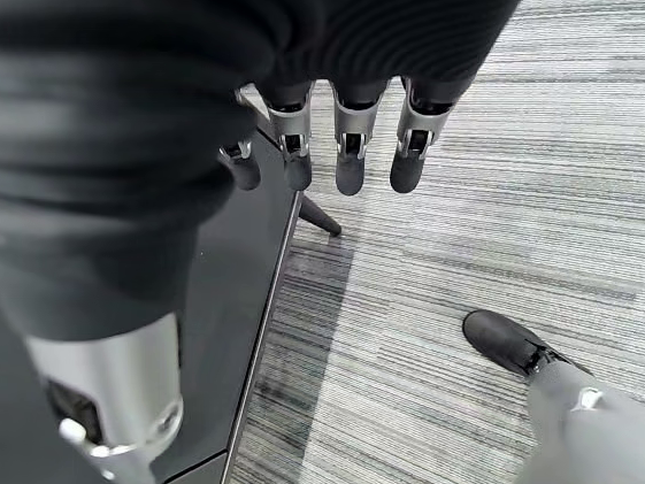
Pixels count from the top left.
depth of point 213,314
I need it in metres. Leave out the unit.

0.361

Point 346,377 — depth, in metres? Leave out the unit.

0.608

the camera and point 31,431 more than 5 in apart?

yes

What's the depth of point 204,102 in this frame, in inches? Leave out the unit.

2.4

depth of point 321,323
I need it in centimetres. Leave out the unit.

65.2

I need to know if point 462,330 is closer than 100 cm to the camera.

yes

